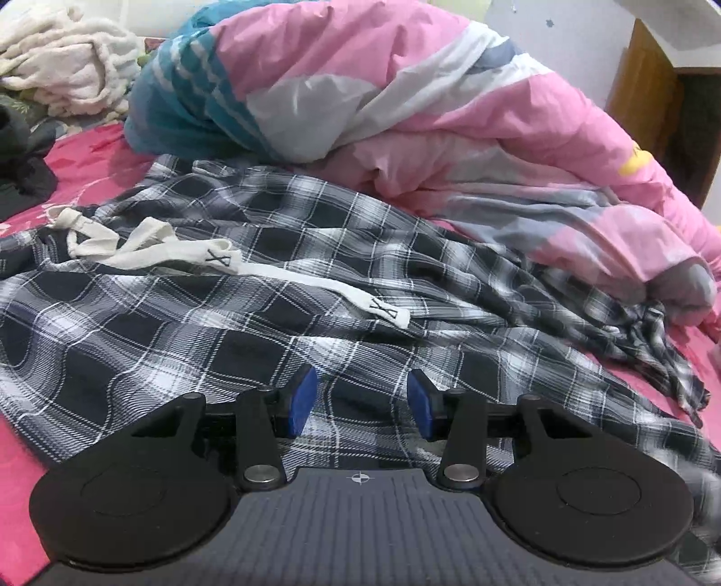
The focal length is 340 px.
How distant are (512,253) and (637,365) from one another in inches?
7.95

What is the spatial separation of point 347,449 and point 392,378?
0.154 feet

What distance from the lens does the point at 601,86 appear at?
160.8 centimetres

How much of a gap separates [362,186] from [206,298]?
0.858 feet

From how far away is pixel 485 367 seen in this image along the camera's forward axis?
193 mm

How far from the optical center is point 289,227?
26.7 centimetres

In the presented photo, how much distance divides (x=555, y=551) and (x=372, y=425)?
0.355 feet

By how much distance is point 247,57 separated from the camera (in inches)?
9.76

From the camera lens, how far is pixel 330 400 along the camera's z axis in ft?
0.474

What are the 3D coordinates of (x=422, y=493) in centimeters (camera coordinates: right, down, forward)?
(1.2, 3.9, 5.7)

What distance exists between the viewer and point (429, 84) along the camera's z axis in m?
0.296

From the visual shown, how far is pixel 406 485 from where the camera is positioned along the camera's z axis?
60mm

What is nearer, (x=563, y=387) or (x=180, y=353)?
(x=180, y=353)

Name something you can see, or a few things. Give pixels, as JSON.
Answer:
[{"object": "pink bed", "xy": [85, 157]}]

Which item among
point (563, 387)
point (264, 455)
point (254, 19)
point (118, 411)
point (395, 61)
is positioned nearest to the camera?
point (264, 455)

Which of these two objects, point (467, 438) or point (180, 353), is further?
point (180, 353)

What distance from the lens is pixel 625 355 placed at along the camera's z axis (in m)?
0.269

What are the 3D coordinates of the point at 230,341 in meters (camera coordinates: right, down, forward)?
(-0.063, 0.022, 0.152)
